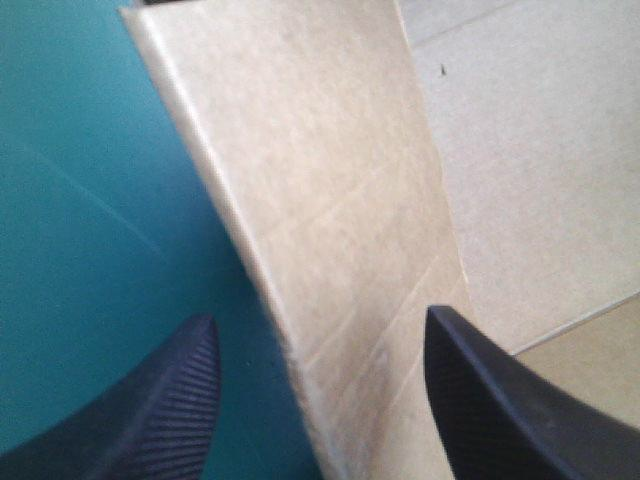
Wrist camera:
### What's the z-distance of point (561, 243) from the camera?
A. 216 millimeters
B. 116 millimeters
A

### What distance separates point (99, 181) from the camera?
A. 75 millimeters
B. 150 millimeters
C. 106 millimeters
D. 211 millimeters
D

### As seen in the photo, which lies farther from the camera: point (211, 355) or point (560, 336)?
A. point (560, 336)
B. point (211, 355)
A

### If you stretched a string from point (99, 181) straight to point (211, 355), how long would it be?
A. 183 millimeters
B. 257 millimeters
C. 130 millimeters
C

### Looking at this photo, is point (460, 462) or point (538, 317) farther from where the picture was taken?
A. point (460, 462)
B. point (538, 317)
B

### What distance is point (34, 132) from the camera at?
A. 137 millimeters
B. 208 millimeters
B

